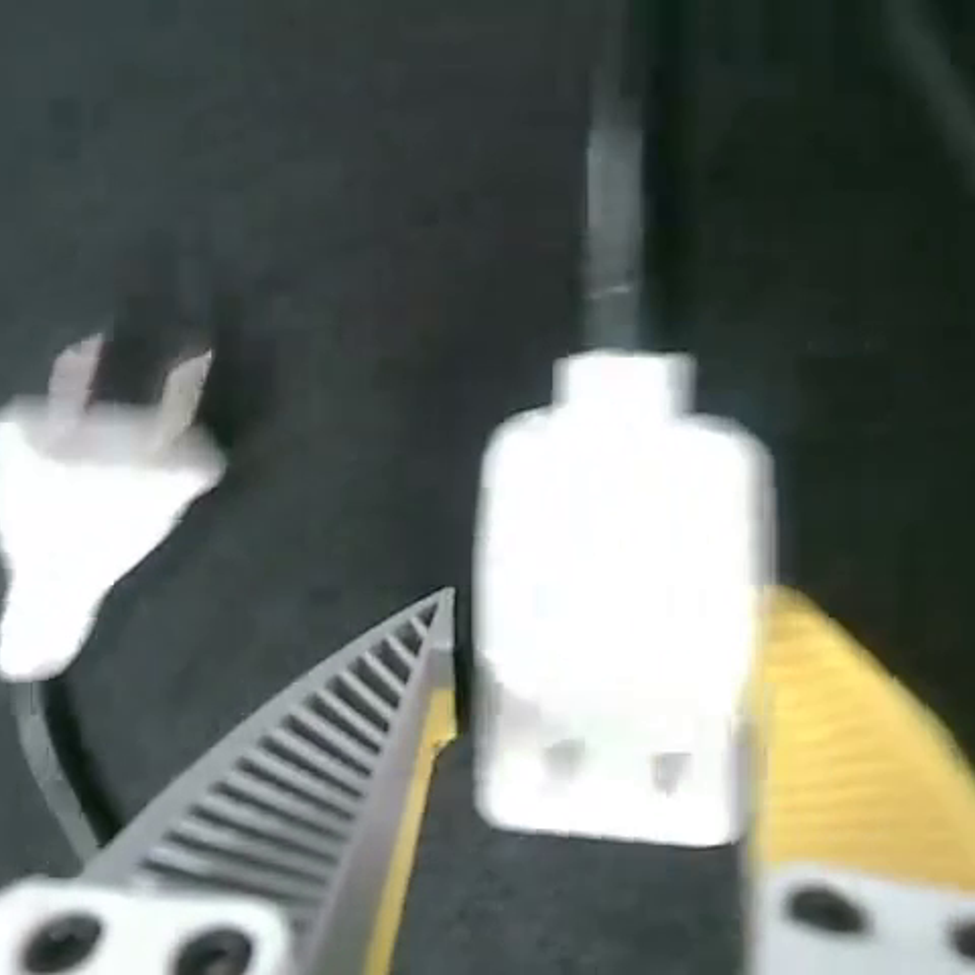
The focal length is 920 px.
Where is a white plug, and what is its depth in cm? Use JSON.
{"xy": [624, 508], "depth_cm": 10.2}
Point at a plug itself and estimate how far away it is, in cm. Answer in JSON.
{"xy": [92, 482], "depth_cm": 10.9}
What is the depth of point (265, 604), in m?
0.13
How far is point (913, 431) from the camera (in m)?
0.12
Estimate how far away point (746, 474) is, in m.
0.10
